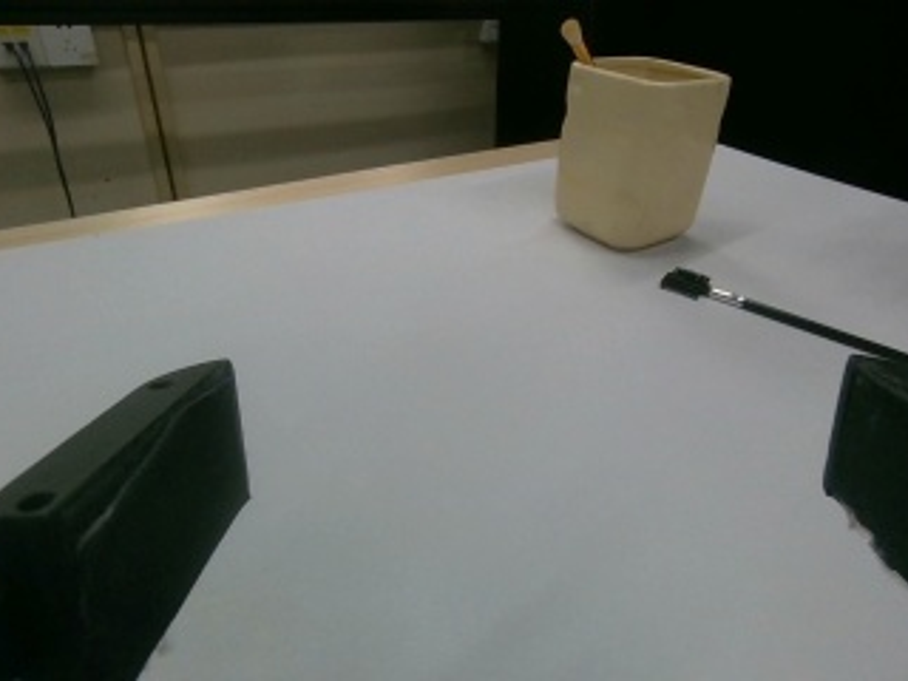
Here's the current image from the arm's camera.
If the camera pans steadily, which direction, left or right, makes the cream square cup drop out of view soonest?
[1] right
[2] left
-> [2]
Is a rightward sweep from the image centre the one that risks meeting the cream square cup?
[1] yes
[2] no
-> [1]
